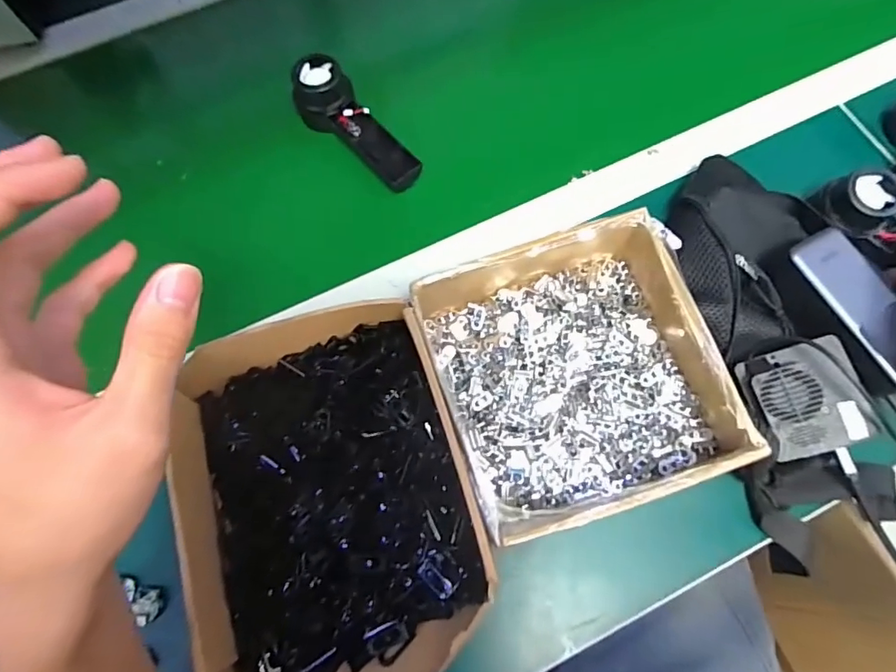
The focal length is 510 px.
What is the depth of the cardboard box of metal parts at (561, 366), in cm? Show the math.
Edges: (442, 416), (706, 324)
True span ~ 21.2 cm
Apparent span = sqrt((706 - 442)**2 + (416 - 324)**2) = 280 px
Depth = focal length * true span / apparent span = 510 * 21.2 / 280 = 38.6 cm
